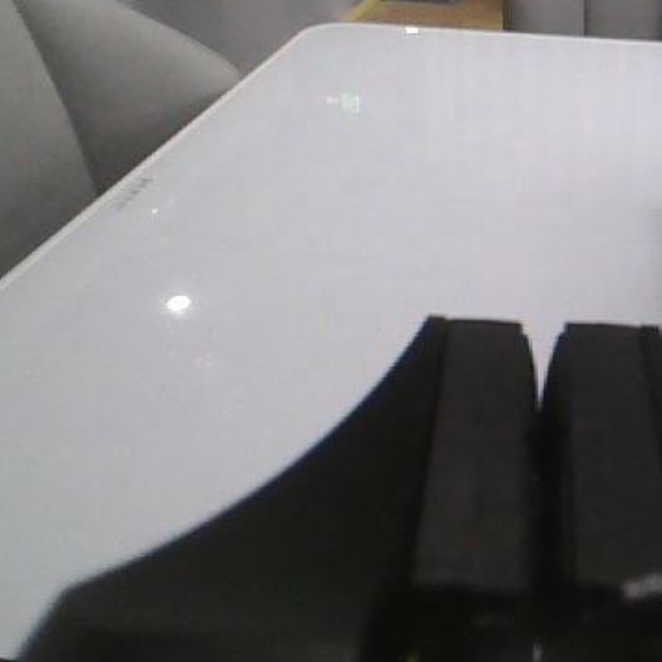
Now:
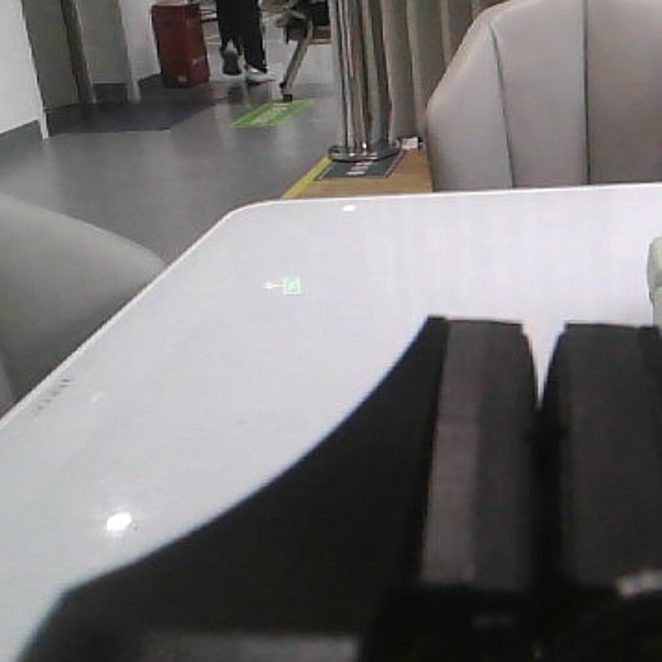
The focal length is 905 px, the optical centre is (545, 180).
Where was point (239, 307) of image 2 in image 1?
[309, 128]
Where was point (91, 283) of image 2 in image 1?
[167, 87]
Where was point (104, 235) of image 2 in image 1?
[180, 40]
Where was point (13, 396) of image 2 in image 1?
[93, 190]
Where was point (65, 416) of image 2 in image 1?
[142, 216]
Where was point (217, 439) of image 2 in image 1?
[286, 256]
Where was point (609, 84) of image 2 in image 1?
out of view
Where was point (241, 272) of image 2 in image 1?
[312, 92]
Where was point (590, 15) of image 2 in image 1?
out of view
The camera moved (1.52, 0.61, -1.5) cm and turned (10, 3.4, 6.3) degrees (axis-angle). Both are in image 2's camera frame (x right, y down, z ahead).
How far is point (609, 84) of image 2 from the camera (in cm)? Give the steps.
Same point in image 1: out of view, so can't triangulate
Depth by eye ~ 139.8 cm
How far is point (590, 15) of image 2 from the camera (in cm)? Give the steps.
Same point in image 1: out of view, so can't triangulate
Depth by eye ~ 140.5 cm
